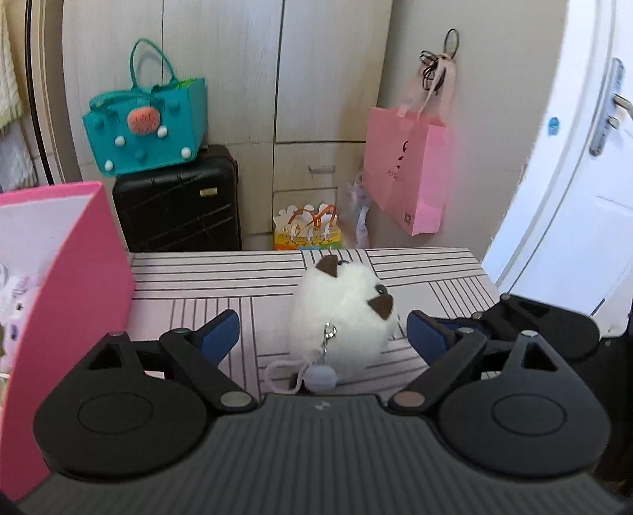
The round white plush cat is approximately 70 millimeters in width.
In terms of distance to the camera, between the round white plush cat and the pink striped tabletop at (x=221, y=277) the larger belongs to the pink striped tabletop.
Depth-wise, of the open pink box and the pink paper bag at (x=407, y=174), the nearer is the open pink box.
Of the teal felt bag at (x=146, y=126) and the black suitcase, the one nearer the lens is the teal felt bag.
